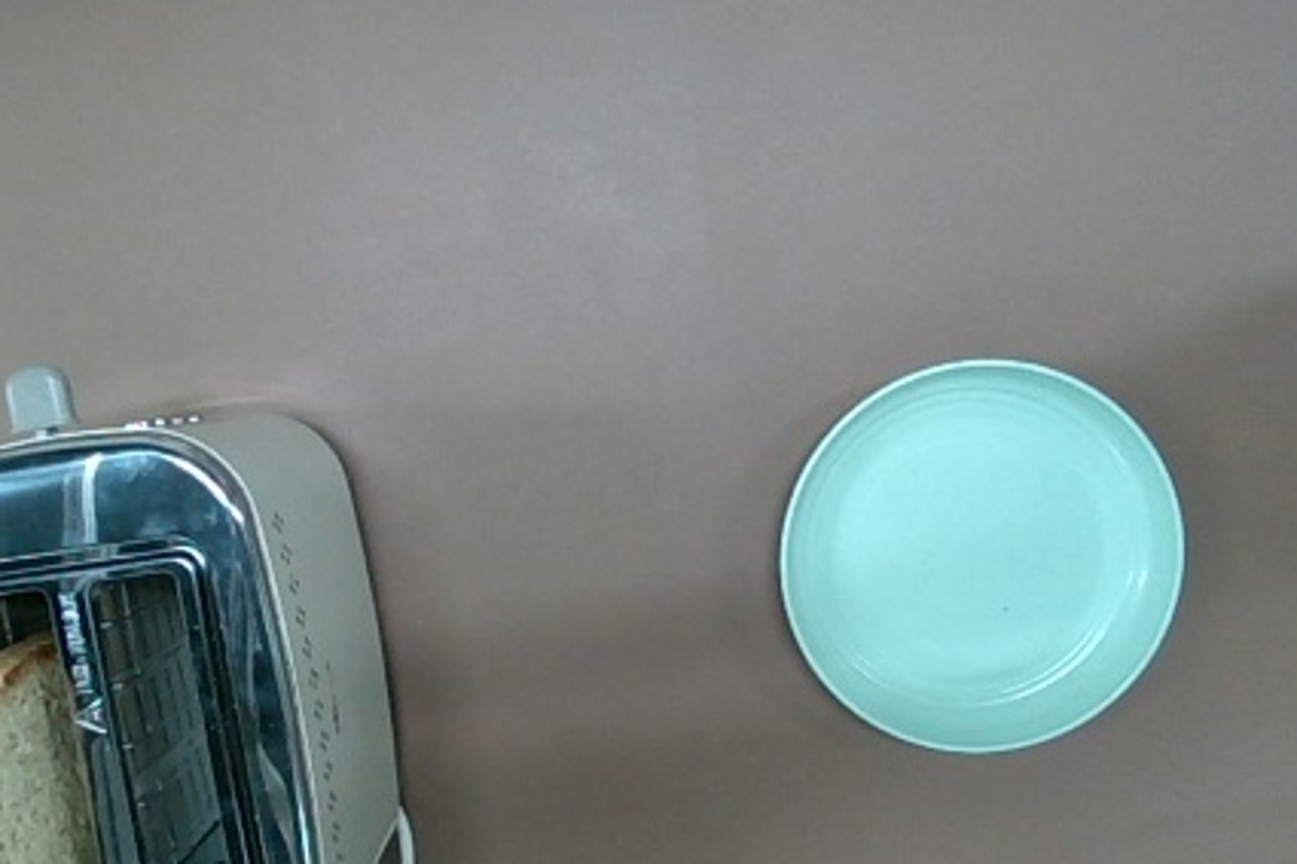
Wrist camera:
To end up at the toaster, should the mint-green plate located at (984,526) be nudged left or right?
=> Left.
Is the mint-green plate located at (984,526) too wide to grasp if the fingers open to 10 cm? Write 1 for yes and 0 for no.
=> 1
